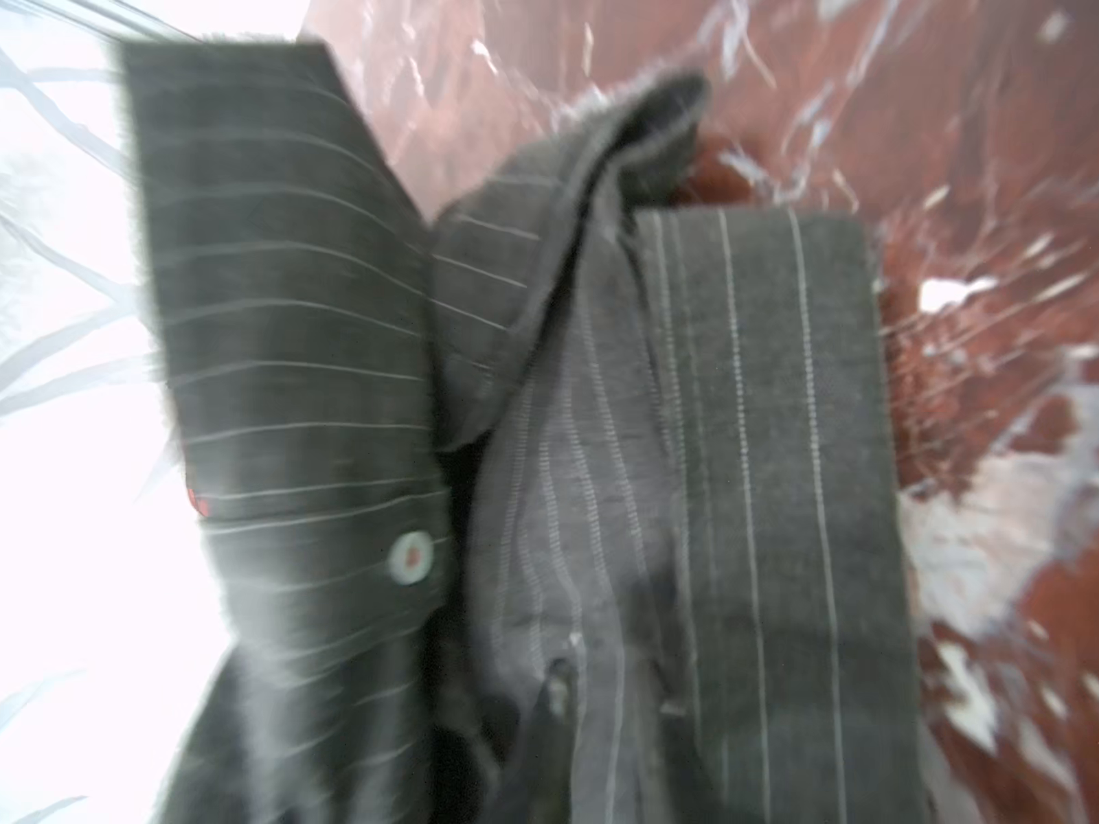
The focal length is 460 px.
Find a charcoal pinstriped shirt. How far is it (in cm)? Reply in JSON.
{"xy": [603, 356], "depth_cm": 9.8}
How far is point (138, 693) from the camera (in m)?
0.528
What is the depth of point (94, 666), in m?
0.507
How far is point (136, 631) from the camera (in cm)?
52.9
